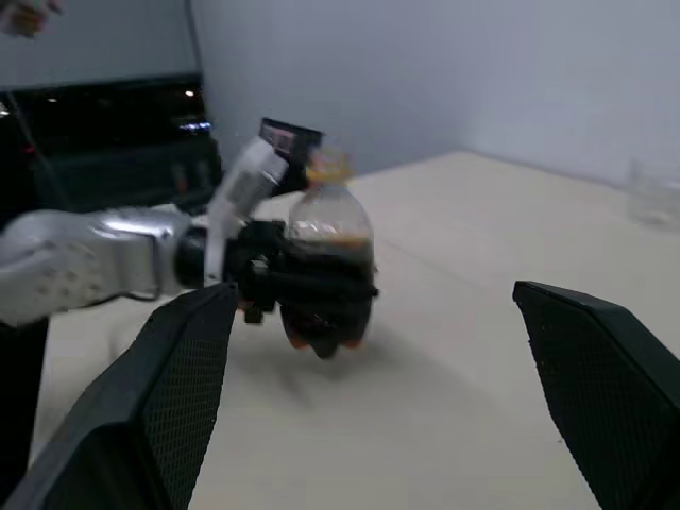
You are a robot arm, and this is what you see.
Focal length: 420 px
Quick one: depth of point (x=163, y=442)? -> Roughly 6.2 cm.
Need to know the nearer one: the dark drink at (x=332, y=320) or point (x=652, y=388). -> Point (x=652, y=388).
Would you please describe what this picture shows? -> A robot arm on the left grips a clear plastic bottle of dark liquid above a pale tabletop, with a plain wall behind and two dark gripper fingers in the foreground.
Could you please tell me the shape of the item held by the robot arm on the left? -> It is roughly cylindrical, narrowing towards the top.
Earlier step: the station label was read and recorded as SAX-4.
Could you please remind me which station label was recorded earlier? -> The recorded station label was SAX-4.
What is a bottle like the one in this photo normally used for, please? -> It is normally used for holding a drink.
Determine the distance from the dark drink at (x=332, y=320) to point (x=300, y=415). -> Roughly 7.5 cm.
